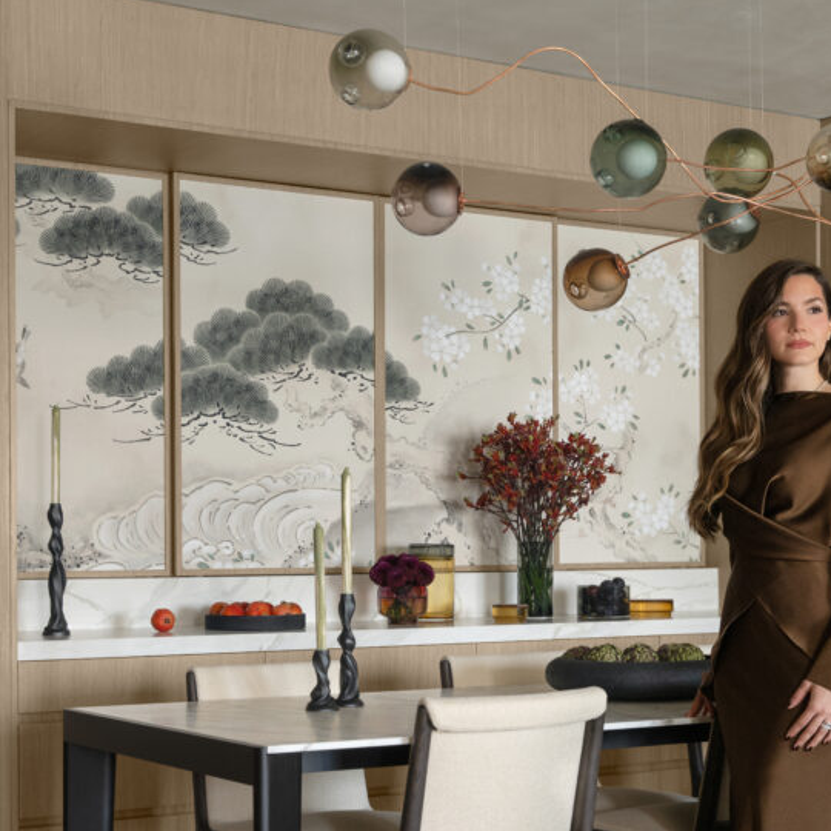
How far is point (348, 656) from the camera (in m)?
4.199
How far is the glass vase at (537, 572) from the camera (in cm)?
637.2
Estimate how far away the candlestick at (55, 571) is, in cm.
507.7
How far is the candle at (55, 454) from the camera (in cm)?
507.7
